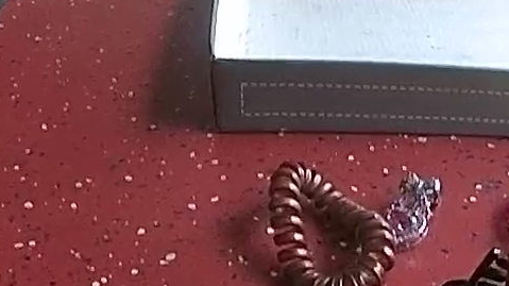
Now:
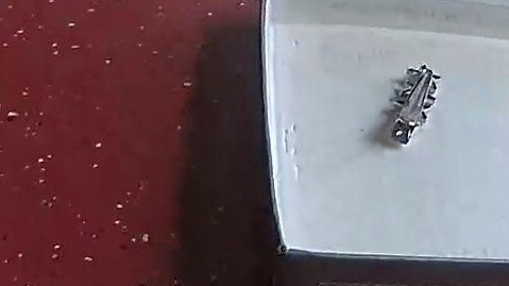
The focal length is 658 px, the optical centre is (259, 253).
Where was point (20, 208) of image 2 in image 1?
[42, 87]
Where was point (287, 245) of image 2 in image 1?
[218, 56]
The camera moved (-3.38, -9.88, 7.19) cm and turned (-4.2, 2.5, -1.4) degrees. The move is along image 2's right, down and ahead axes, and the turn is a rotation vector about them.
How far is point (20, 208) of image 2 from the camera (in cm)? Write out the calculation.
Match in image 1: (42, 87)
Lens distortion: too large to triangulate
Depth by eye ≈ 24.9 cm
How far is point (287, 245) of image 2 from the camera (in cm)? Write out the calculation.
Match in image 1: (218, 56)
Lens distortion: too large to triangulate
Depth by eye ≈ 18.5 cm
